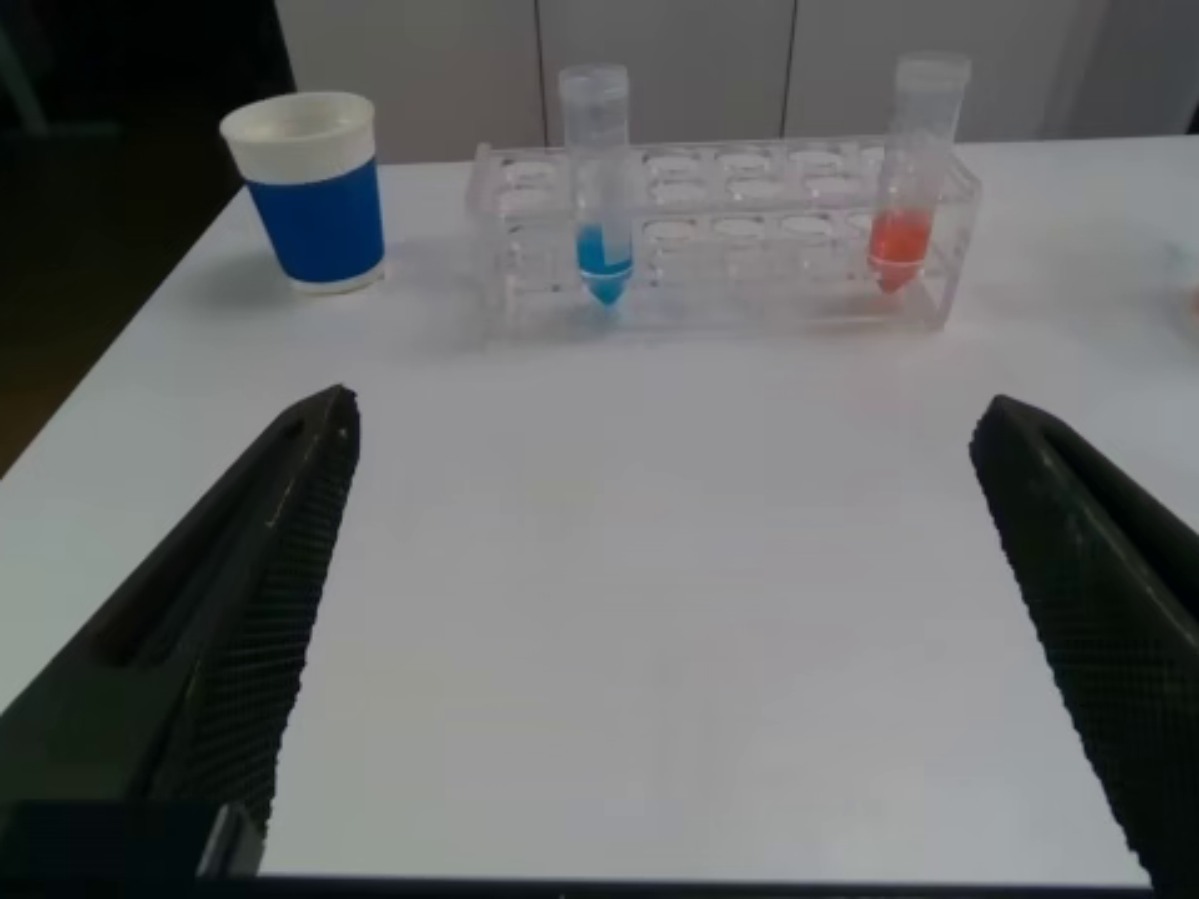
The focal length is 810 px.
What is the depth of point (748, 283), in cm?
40.8
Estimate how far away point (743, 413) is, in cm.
36.9
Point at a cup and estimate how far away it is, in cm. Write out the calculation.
Pixel: (323, 245)
Edges: (295, 93), (310, 290)
Span in pixels = √((310 - 295)² + (290 - 93)²) = 198 px
Real span ≈ 10.8 cm
Distance from the camera = focal length · real span / span in pixels = 810 · 10.8 / 198 = 44.2 cm
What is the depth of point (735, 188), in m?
0.396
